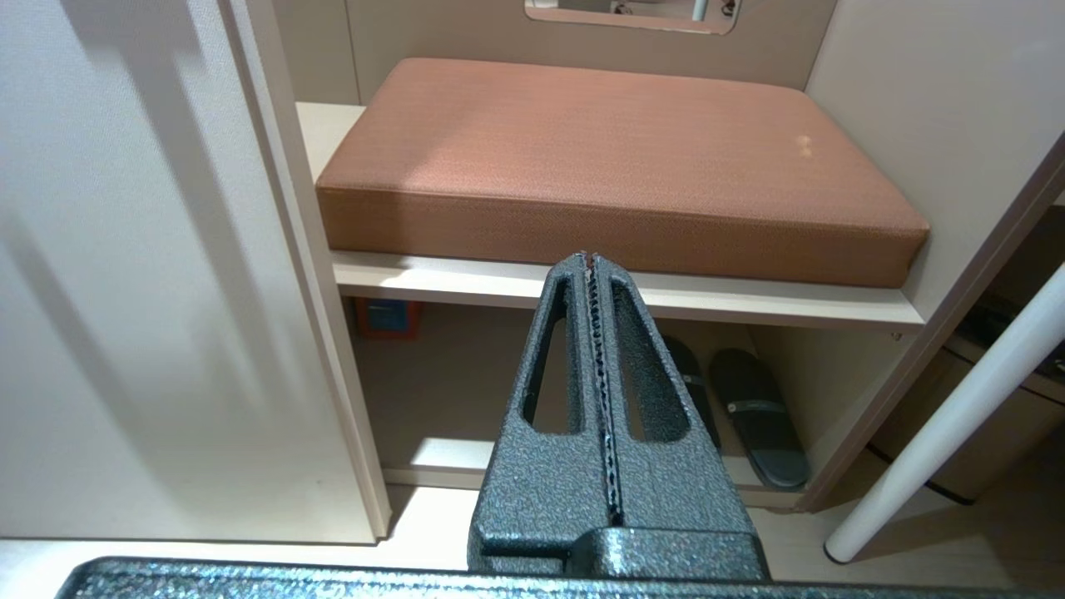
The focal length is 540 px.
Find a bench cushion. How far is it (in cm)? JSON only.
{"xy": [516, 163], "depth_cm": 62.1}
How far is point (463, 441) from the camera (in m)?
0.869
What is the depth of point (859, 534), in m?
0.782
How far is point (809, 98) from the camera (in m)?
0.866
